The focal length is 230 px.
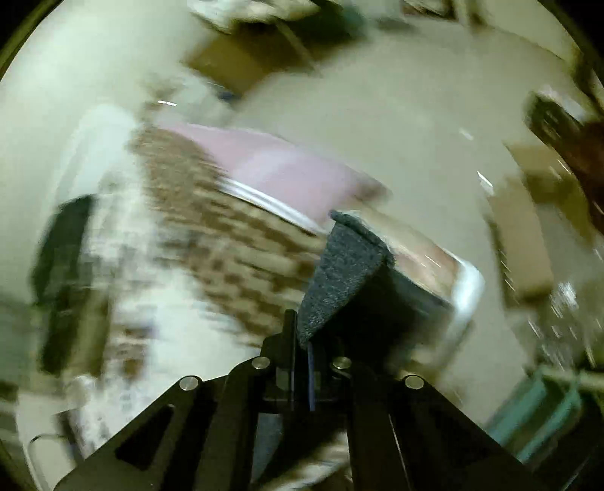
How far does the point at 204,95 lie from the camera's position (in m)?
1.289

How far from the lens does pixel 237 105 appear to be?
1.450m

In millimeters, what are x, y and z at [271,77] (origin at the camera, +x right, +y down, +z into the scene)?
(-224, -1304, 1365)

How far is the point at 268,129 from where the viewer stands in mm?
1134

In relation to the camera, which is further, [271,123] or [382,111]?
[271,123]

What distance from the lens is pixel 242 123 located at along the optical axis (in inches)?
51.40

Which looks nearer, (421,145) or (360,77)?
(421,145)

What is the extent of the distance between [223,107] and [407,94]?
4.365 feet

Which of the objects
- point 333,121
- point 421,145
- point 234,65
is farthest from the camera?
point 234,65

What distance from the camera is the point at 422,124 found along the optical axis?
67.1 centimetres

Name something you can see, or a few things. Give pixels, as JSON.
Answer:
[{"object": "pants", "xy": [339, 272]}]

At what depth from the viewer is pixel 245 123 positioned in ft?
4.228

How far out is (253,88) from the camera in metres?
1.433

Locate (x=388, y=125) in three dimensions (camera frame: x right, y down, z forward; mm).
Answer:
(324, -483, 748)

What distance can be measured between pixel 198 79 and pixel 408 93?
1363 millimetres

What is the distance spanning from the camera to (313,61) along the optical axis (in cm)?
118.7

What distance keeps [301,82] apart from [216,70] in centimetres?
65.8

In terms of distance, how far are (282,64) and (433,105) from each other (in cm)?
135.1
